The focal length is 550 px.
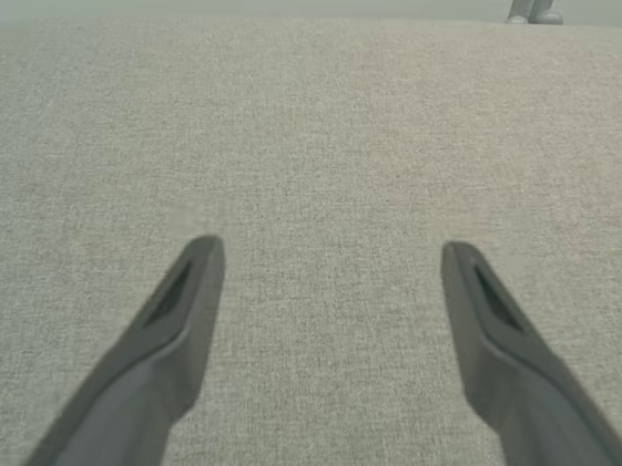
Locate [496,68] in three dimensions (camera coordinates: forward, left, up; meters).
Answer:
(0.358, -0.124, 0.111)

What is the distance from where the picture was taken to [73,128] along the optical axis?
29.8cm

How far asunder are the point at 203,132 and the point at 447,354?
17.5 centimetres

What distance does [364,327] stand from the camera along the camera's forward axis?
0.711 ft

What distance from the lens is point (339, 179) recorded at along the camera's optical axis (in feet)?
0.891

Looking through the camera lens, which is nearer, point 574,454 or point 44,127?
point 574,454

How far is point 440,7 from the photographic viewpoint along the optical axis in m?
0.685

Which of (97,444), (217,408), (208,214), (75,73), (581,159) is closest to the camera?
(97,444)

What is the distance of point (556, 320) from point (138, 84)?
0.265 metres

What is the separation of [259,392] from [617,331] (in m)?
0.146

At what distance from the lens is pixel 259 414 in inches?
7.61

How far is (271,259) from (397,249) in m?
0.057

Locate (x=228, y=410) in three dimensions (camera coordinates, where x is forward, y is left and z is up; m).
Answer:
(0.194, 0.029, -0.063)

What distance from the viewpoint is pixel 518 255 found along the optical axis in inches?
9.55

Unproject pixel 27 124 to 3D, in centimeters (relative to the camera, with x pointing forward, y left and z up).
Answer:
(30.2, 16.0, 6.2)

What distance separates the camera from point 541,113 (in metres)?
0.318

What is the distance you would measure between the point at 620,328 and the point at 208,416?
16.7cm

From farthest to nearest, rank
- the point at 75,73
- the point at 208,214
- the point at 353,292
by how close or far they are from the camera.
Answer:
the point at 75,73, the point at 208,214, the point at 353,292

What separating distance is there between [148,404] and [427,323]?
0.162 metres

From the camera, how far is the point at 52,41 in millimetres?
373

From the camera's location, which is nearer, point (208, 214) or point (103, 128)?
point (208, 214)

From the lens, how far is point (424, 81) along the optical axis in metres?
0.340

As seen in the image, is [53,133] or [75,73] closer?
[53,133]
